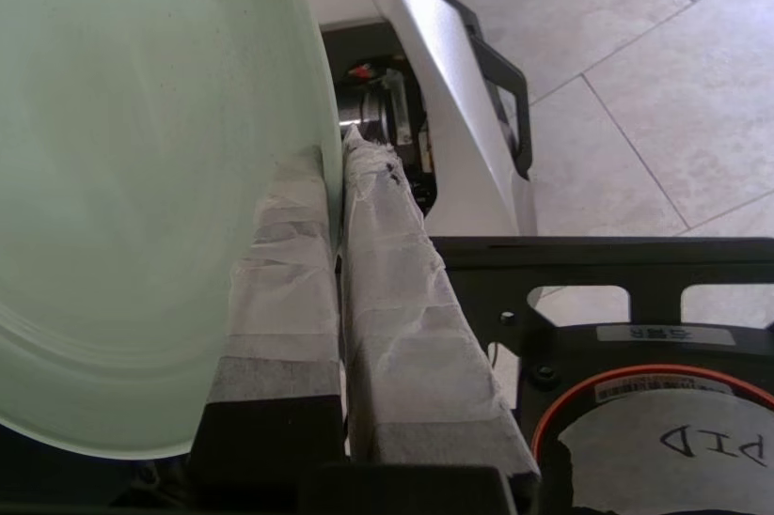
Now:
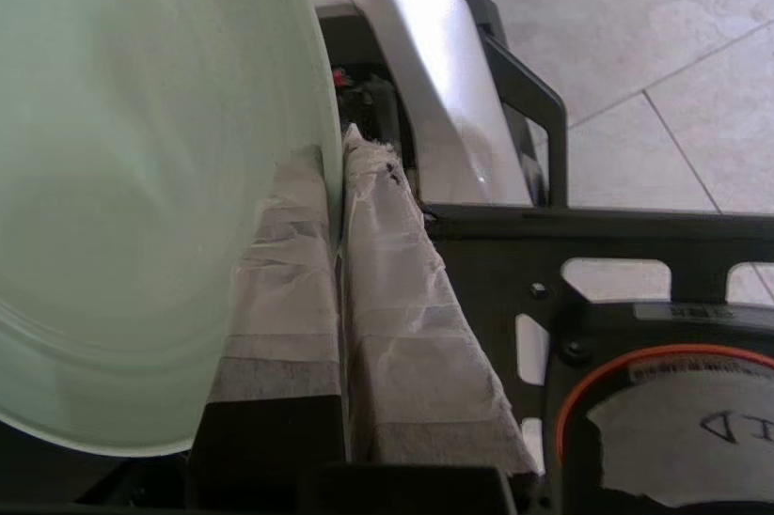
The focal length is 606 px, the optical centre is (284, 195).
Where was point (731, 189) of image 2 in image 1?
[648, 143]
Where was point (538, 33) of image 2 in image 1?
[506, 36]
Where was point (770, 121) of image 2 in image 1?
[669, 92]
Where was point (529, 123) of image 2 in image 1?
[502, 92]
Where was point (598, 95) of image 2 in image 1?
[550, 79]
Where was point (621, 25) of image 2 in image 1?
[562, 28]
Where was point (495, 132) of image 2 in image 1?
[480, 98]
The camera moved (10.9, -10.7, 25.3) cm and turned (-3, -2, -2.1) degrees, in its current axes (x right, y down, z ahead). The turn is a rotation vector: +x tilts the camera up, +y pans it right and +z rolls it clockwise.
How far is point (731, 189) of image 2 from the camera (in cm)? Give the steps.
Same point in image 1: (648, 143)
Lens distortion: small
Corrected for the turn = (648, 143) rotated by (3, 2, 2.1) degrees = (682, 124)
Shift in y = 124 - 189 = -65 px
Pixels from centre = 124 - 195 = -71 px
Depth = (focal length * move down - pixels from centre * move ahead) / shift = (606 * (-10.7) - (-71) * 25.3) / (-65) = (-6484.2 - (-1796.3)) / (-65) = -4687.9 / (-65) = 72.1 cm
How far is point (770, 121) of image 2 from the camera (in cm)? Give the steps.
Same point in image 1: (669, 92)
Lens distortion: small
Corrected for the turn = (669, 92) rotated by (3, 2, 2.1) degrees = (708, 71)
Shift in x = 708 - 770 = -62 px
Pixels from centre = 708 - 284 = 424 px
Depth = (focal length * move right - pixels from centre * move ahead) / shift = (606 * 10.9 - 424 * 25.3) / (-62) = (6605.4 - 10727.2) / (-62) = -4121.8 / (-62) = 66.5 cm
